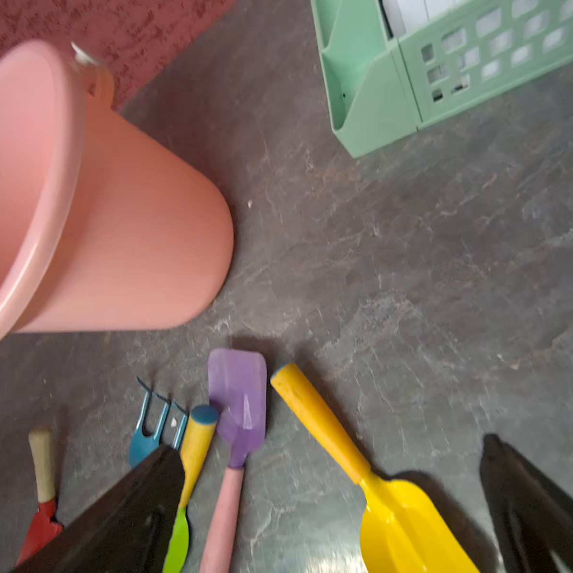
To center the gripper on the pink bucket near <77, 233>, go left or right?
Left.
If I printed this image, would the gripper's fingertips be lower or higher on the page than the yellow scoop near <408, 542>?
Higher.
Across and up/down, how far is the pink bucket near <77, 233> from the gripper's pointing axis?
Left 158 millimetres, then up 23 millimetres.
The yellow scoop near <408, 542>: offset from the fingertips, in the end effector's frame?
Right 57 millimetres, then down 173 millimetres, then forward 67 millimetres.
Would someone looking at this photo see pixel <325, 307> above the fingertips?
Yes.
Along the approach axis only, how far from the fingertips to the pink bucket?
Approximately 127 millimetres.
